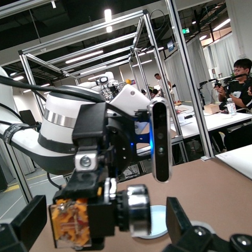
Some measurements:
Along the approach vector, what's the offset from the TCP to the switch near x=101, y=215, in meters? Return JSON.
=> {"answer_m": 0.011}
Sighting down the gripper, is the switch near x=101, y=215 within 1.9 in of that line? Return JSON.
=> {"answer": true}
